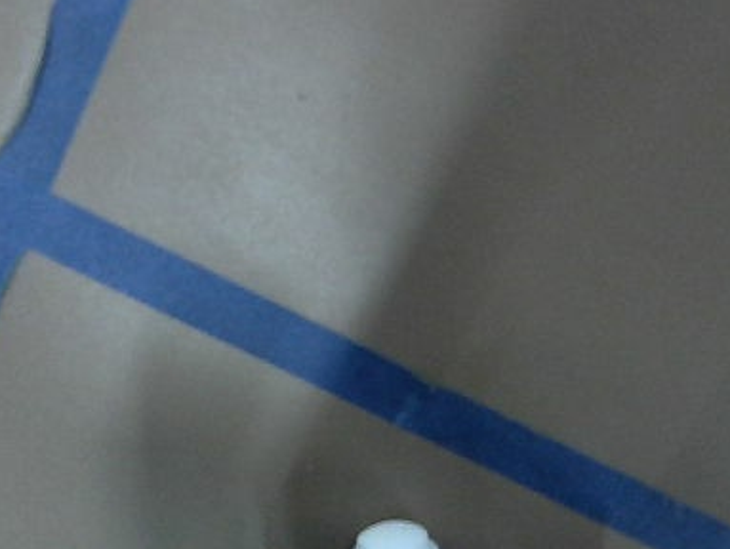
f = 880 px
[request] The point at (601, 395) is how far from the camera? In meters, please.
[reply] About 0.145 meters.
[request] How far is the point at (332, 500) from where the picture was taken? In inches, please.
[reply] About 5.9 inches.
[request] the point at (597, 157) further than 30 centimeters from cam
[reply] No.
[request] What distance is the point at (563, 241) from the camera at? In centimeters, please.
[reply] About 13.9 centimeters.
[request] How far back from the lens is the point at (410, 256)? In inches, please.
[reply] About 5.5 inches.
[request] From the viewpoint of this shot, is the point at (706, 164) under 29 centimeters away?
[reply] Yes.
